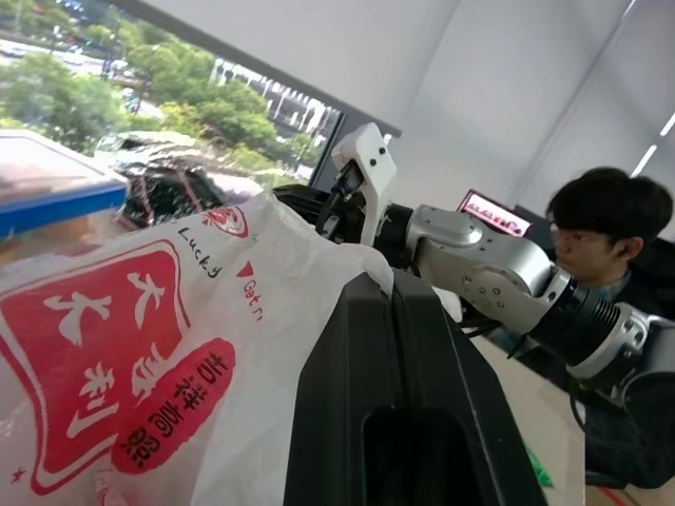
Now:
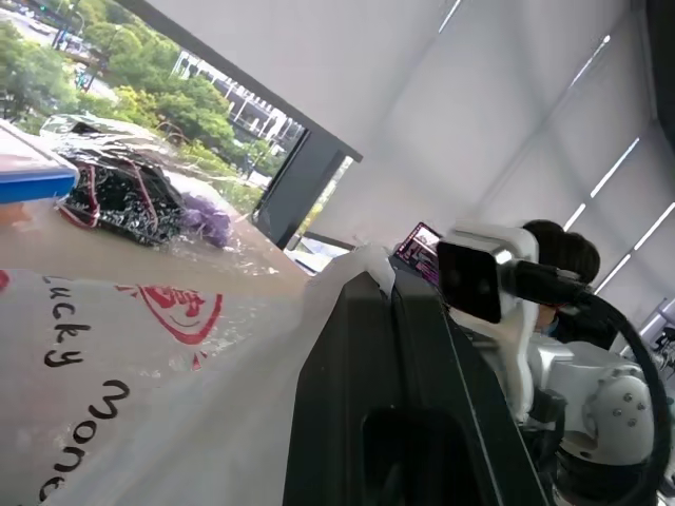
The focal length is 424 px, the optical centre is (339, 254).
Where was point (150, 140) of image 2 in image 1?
[191, 146]
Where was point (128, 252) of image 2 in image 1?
hidden
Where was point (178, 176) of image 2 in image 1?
[222, 176]
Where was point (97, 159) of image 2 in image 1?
[145, 170]
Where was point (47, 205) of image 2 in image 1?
[108, 216]
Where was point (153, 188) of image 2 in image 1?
[198, 189]
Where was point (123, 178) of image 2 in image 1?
[170, 184]
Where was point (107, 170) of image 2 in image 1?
[154, 178]
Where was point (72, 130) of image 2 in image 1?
[121, 147]
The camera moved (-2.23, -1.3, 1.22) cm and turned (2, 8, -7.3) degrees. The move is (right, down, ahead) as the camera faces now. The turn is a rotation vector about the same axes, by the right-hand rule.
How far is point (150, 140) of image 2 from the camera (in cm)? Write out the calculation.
In image 1: (191, 146)
Lens distortion: small
Corrected for the turn = (191, 146) rotated by (-2, -8, 7.3) degrees = (138, 133)
Shift in x = 138 - 150 = -12 px
Pixels from centre = 138 - 339 = -201 px
Depth = (focal length * move right - pixels from centre * move ahead) / shift = (424 * (-2.23) - (-201) * 1.22) / (-12) = (-945.52 - (-245.22)) / (-12) = -700.3 / (-12) = 58.4 cm
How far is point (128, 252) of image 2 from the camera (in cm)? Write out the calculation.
In image 1: hidden, so can't triangulate
Depth by eye: about 46.5 cm
